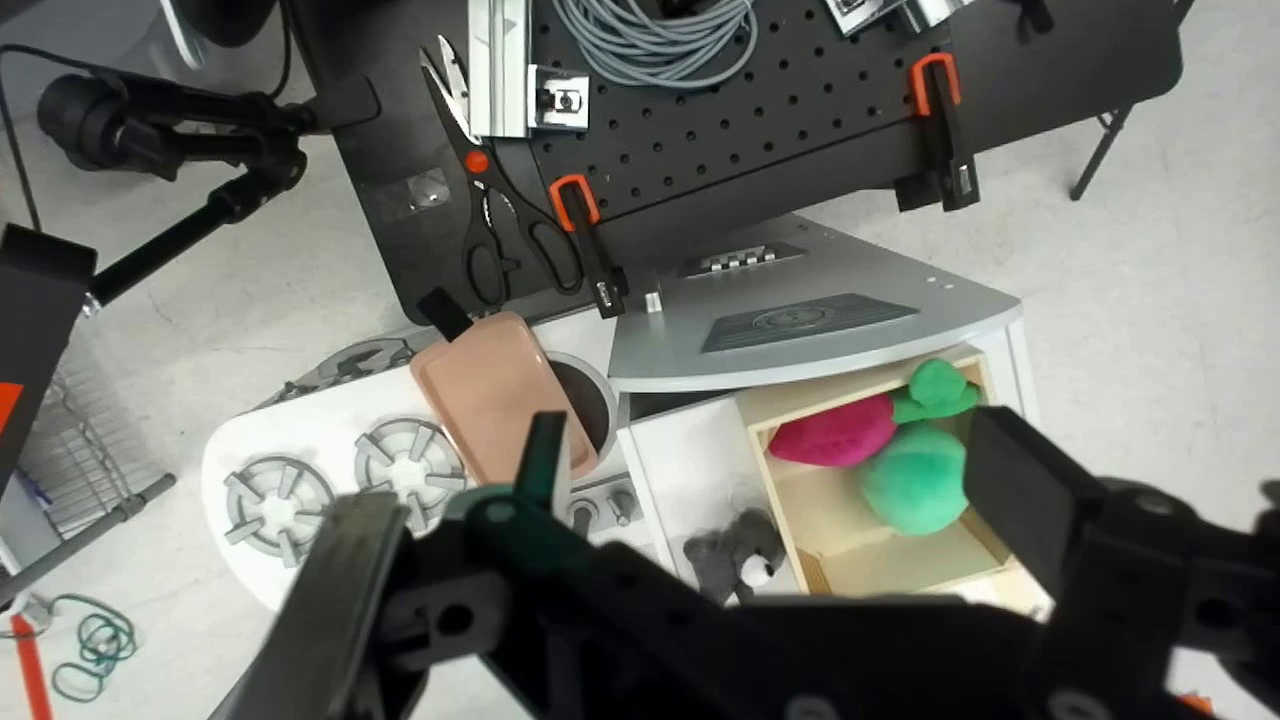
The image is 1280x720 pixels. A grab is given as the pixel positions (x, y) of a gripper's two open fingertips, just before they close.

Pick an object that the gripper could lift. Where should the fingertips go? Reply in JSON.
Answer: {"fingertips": [[916, 140], [969, 128]]}

